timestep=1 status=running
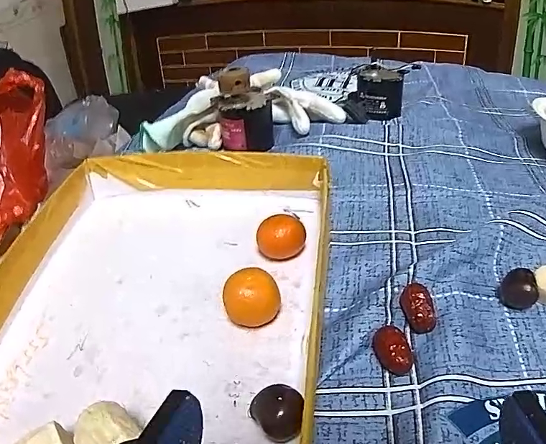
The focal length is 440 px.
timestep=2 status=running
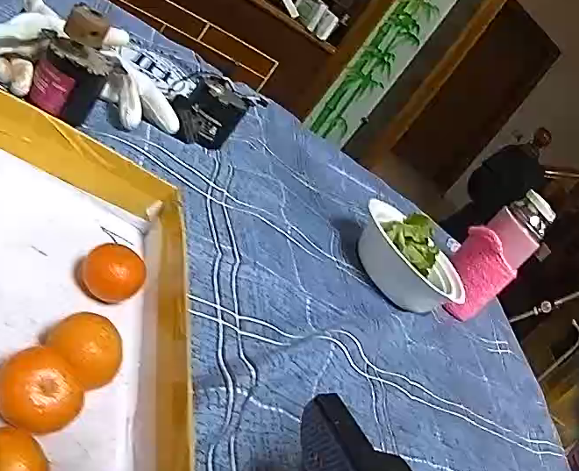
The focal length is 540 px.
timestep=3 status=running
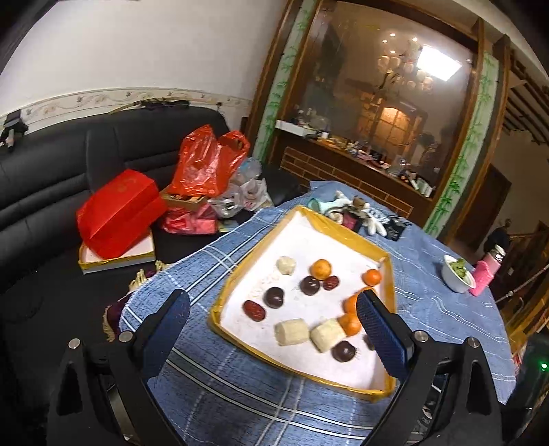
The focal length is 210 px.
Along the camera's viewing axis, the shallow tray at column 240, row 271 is 261 millimetres out.
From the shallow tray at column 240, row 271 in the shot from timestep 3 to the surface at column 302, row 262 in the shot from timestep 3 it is 135 millimetres.
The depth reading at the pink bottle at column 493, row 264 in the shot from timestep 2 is 642 millimetres.
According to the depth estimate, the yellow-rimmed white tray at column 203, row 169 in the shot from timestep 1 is 388 millimetres from the camera.
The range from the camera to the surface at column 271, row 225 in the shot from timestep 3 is 422 millimetres.
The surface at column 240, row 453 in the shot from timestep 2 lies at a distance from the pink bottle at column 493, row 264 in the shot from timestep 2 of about 470 millimetres.
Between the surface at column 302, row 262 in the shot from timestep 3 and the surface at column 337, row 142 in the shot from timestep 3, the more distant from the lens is the surface at column 337, row 142 in the shot from timestep 3.
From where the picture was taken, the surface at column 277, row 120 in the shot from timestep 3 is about 1390 millimetres away.
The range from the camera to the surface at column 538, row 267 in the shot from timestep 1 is 291 millimetres.
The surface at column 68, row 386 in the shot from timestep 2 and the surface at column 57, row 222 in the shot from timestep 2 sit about 138 millimetres from each other.
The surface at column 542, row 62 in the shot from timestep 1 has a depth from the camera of 1226 millimetres.
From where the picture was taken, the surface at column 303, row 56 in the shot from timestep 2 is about 1313 millimetres away.
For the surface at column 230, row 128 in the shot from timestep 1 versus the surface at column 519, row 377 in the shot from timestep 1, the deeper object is the surface at column 230, row 128 in the shot from timestep 1.
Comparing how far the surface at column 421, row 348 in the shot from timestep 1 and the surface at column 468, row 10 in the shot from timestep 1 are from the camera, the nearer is the surface at column 421, row 348 in the shot from timestep 1.
